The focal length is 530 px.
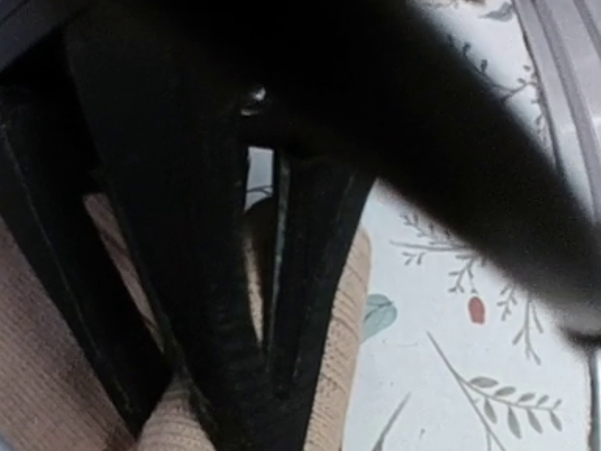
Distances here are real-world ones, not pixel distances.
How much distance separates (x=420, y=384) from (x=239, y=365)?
73 millimetres

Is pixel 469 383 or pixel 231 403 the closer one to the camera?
pixel 231 403

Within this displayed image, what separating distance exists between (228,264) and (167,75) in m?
0.027

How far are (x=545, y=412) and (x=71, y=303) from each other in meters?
0.125

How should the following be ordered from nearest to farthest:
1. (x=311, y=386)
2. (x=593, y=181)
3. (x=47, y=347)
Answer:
(x=311, y=386)
(x=47, y=347)
(x=593, y=181)

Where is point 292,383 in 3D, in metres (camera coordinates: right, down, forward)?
(-0.001, 0.027, 0.089)

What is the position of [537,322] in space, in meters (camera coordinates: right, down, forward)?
(0.072, 0.028, 0.148)

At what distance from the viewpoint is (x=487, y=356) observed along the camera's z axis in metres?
0.141

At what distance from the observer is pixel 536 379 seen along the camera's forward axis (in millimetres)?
138

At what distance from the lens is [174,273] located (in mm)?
72

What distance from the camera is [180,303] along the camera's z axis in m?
0.073

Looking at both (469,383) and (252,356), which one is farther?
(469,383)

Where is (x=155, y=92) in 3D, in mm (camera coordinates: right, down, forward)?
(-18, -17, 63)

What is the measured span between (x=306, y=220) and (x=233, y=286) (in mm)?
25

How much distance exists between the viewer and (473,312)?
0.148 meters

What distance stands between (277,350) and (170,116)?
0.151ft

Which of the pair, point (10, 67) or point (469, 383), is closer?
point (10, 67)

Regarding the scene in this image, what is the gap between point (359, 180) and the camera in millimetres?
99

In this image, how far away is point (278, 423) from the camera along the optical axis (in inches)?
3.37

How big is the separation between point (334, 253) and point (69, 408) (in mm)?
74

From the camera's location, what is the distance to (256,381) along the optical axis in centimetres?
8.1

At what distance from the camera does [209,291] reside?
0.236ft

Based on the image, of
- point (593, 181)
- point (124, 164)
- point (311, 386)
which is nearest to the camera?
point (124, 164)
